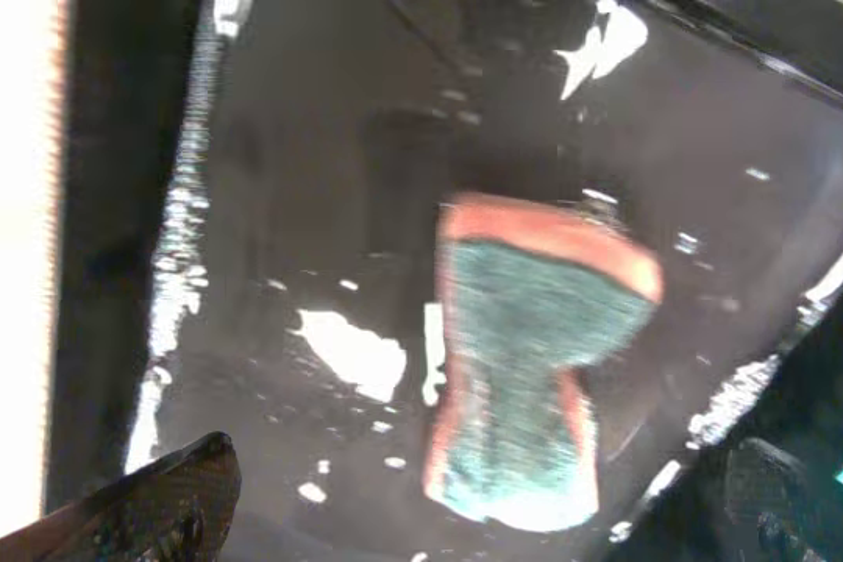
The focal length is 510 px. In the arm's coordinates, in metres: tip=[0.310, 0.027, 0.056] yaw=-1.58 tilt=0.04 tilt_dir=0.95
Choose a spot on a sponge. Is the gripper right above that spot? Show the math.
Sponge: pixel (537, 375)
Where the gripper would land: (486, 356)
Gap right in the picture: about 0.013 m
Gap up in the picture: about -0.004 m
Picture right, in the arm's axes = (cos(yaw), sin(yaw)) = (cos(-1.58), sin(-1.58)) = (-0.009, -1.000)
Picture up, in the arm's axes = (-sin(yaw), cos(yaw)) = (1.000, -0.009)
Move = gap right * picture right + gap up * picture up = 0.013 * (-0.009, -1.000) + (-0.004) * (1.000, -0.009) = (-0.004, -0.013) m
Goal = tip + move = (0.310, 0.027) + (-0.004, -0.013) = (0.306, 0.014) m
Distance to move = sqrt((-0.004)^2 + (-0.013)^2) = 0.014 m
Lined up (within 0.02 m)? 0.014 < 0.02, so yes
